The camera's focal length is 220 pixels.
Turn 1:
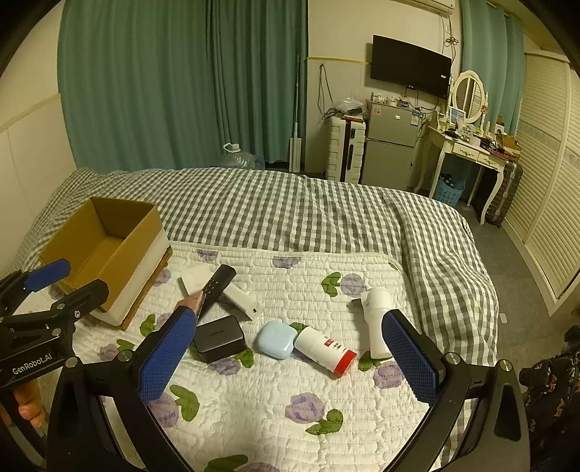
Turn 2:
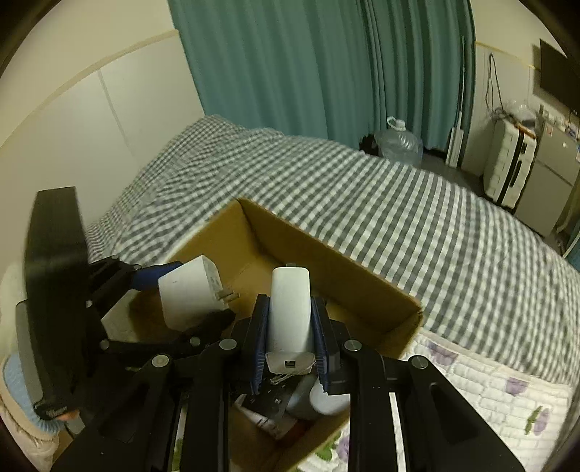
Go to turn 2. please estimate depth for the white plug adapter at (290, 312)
About 0.10 m
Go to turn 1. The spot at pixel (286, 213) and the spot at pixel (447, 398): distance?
About 0.41 m
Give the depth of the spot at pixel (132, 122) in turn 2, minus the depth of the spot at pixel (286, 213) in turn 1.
0.12 m
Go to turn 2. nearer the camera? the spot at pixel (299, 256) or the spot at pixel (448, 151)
The spot at pixel (299, 256)
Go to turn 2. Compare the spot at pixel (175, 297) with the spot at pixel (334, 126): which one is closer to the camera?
The spot at pixel (175, 297)
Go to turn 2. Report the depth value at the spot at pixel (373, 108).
About 1.70 m
